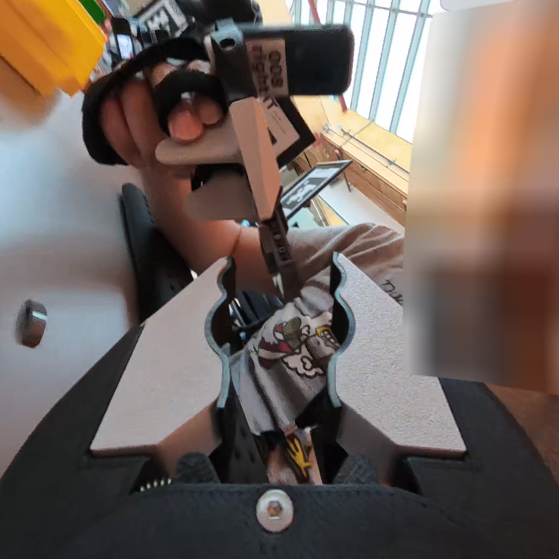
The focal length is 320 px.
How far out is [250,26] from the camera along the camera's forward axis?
23.4 centimetres

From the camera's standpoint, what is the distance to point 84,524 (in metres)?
0.051

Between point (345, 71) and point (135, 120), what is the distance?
15.3cm

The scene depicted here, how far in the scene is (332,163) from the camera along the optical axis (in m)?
1.039

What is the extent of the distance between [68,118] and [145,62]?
36.0 cm

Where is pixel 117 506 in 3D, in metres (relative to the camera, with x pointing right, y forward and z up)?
(-0.026, 0.051, -0.036)

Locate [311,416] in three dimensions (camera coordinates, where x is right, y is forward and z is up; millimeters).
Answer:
(33, 317, -137)

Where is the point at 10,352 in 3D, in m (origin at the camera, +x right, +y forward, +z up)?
(-0.134, 0.162, -0.037)

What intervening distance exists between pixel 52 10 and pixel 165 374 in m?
0.504

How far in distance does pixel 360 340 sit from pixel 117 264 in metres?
0.287

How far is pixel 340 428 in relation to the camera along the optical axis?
71 mm

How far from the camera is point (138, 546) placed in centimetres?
4.6

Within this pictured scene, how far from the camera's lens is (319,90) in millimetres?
252

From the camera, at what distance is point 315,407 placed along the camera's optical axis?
0.320 meters

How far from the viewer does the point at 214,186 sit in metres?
0.213

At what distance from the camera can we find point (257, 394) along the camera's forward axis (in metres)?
0.360
